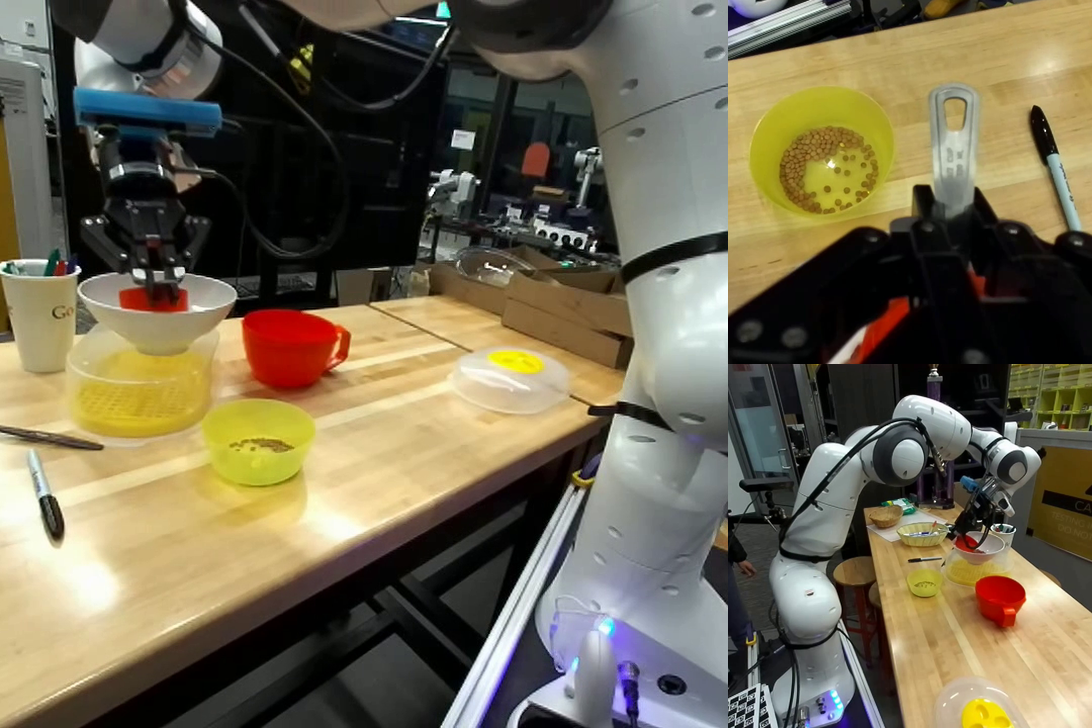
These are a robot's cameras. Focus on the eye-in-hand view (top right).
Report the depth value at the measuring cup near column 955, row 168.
around 148 mm
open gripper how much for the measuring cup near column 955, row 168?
around 17 mm
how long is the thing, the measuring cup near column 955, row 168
around 51 mm
